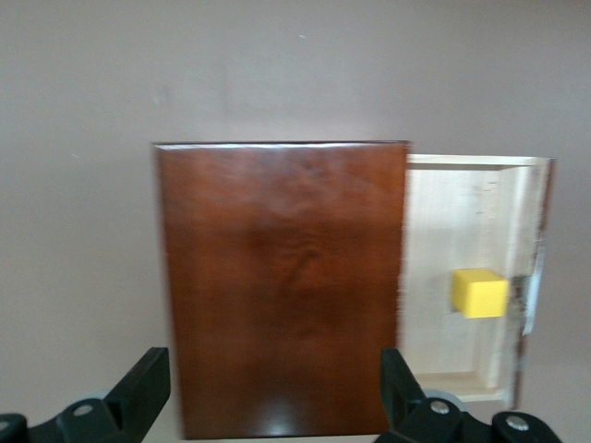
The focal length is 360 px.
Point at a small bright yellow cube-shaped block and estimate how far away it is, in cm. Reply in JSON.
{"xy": [478, 290], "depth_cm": 44.1}
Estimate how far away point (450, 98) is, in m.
0.553
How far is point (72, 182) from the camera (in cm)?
56.3
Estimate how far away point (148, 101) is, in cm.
54.3
